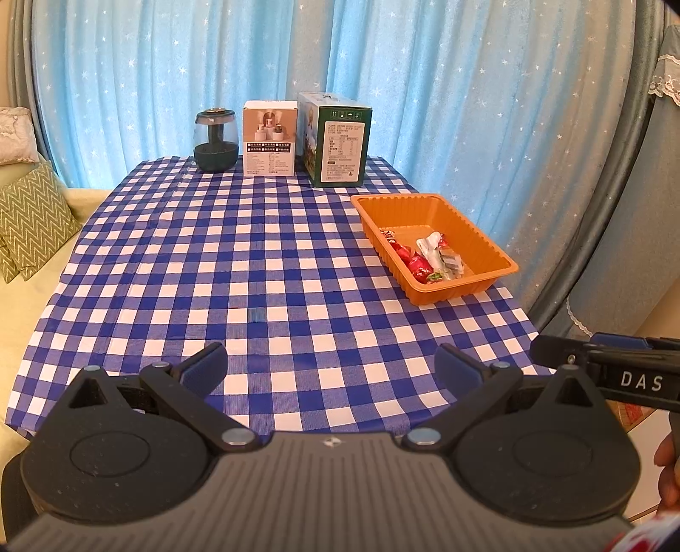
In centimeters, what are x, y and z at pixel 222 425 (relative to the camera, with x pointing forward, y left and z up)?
(6.2, 2.5, -3.5)

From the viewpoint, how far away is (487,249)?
0.508 m

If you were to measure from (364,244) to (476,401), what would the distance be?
20.24 inches

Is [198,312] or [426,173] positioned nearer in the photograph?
[198,312]

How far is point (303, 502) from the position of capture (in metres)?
0.043

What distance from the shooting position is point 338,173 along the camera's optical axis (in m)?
0.725

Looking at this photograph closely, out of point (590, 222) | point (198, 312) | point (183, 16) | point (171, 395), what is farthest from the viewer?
point (590, 222)

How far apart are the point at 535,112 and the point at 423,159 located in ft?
1.535

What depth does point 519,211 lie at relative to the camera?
44.71 inches

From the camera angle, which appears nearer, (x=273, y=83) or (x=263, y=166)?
(x=263, y=166)

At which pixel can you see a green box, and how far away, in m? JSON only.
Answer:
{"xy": [338, 140], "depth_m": 0.675}

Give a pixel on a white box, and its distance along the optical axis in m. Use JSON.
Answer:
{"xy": [269, 138], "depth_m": 0.716}

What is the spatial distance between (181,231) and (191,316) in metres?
0.221

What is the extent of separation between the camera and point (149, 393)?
76 mm

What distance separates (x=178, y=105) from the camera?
929mm

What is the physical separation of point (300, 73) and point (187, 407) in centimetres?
94.3

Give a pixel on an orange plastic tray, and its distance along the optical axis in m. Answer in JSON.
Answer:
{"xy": [467, 244], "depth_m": 0.553}

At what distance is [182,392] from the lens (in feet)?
0.242

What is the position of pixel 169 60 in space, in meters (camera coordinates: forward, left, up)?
(0.816, 0.560, 0.719)

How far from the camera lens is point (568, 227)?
3.330ft
